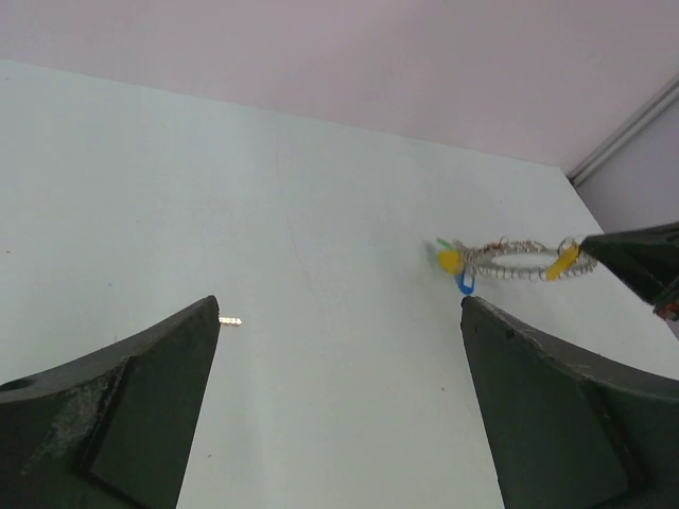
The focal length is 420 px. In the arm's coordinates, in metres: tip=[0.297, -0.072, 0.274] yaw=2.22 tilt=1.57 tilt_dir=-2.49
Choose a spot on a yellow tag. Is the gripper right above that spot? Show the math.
Yellow tag: pixel (569, 257)
Going straight down, the gripper lands at: (225, 470)
Error right in the picture: about 0.290 m
Error up in the picture: about 0.188 m
Picture right, in the arm's axes = (cos(yaw), sin(yaw)) = (cos(2.22), sin(2.22)) = (-0.605, 0.797)
Picture up, in the arm's axes = (-sin(yaw), cos(yaw)) = (-0.797, -0.605)
Move = error right * picture right + error up * picture up = 0.290 * (-0.605, 0.797) + 0.188 * (-0.797, -0.605) = (-0.325, 0.117) m
Goal = tip + move = (0.297, -0.072) + (-0.325, 0.117) = (-0.028, 0.045) m
Length of the move = sqrt((-0.325)^2 + 0.117^2) = 0.345 m
Lined up (within 0.02 m)? 0.345 >= 0.02, so no
